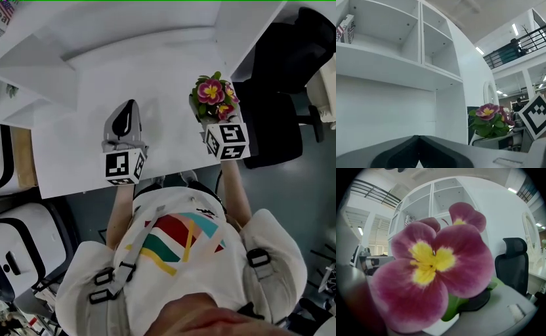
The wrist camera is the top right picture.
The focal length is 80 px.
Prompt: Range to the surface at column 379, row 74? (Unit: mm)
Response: 323 mm

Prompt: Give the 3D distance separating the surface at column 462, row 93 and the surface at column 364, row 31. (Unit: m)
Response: 0.735 m

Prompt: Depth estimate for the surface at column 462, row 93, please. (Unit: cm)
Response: 50.8 cm

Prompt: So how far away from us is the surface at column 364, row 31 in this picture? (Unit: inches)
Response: 14.5 in

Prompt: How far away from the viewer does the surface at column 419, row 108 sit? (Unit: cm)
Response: 54.7 cm

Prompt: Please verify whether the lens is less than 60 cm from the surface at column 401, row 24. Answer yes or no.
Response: yes

